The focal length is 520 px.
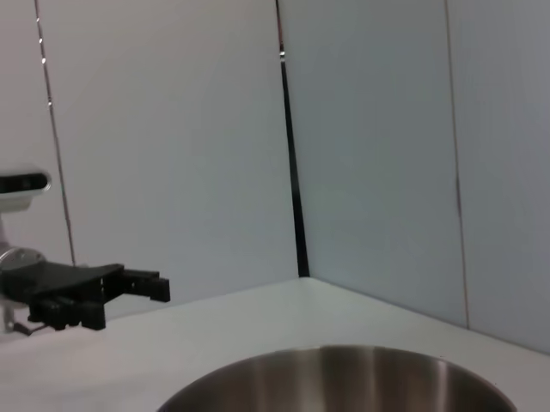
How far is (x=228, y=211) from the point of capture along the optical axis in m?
0.949

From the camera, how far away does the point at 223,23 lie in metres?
0.914

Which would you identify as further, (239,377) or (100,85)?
(100,85)

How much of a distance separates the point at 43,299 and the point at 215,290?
0.521m

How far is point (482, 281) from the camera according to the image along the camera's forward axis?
2.105 feet

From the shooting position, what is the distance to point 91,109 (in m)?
0.827

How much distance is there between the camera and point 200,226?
3.042 ft

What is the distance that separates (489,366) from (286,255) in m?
0.502

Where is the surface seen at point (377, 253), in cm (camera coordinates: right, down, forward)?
(15.4, 7.4, 82.4)

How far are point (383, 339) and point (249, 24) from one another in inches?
23.42

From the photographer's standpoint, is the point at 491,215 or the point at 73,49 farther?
the point at 73,49

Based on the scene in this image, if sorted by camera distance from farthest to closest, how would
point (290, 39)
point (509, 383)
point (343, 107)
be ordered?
point (290, 39) → point (343, 107) → point (509, 383)

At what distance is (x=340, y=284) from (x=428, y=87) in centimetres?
40.8

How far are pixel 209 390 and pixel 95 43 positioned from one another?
639 millimetres

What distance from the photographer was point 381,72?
742 millimetres

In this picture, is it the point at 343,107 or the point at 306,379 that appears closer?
the point at 306,379

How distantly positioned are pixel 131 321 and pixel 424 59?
59.2 cm

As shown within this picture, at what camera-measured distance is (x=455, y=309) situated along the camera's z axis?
0.691 meters

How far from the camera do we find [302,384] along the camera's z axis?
403mm

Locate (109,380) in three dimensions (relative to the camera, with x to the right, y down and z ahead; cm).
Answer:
(-20.1, 20.4, 61.6)

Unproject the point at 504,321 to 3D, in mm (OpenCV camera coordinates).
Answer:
(265, 136, 623)

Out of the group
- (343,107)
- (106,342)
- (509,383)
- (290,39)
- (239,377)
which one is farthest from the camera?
(290,39)

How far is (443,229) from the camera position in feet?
2.248
